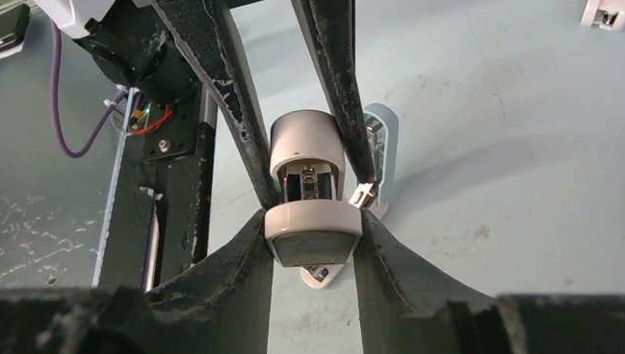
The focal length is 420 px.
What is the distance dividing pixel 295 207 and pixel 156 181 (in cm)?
41.8

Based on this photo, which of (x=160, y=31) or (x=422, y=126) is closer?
(x=422, y=126)

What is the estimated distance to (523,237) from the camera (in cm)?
33.8

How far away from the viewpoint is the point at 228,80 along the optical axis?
107 millimetres

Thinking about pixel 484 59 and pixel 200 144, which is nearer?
pixel 484 59

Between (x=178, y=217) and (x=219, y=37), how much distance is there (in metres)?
0.387

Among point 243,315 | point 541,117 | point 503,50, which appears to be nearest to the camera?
point 243,315

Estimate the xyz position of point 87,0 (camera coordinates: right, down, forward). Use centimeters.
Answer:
(-21.3, -16.6, 38.5)

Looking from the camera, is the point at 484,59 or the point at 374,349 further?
the point at 484,59

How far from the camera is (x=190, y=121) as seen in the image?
0.500 meters

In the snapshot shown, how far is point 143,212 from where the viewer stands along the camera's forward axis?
47.4 cm

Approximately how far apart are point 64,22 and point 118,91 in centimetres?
19.2

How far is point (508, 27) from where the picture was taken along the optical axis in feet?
1.371

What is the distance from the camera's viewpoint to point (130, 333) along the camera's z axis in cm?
4.3

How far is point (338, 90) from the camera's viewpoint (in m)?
0.112

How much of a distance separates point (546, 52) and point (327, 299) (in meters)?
0.313

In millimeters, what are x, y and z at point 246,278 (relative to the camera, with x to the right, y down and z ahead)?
(-15, 22, 91)

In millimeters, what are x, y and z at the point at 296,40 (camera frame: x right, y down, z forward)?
(-20, -170, 510)

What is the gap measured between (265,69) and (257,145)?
410mm

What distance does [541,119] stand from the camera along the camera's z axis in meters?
0.371

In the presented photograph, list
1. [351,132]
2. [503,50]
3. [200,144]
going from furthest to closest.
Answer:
[200,144] > [503,50] > [351,132]

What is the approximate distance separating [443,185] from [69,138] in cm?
50.4

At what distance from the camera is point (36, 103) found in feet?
2.085
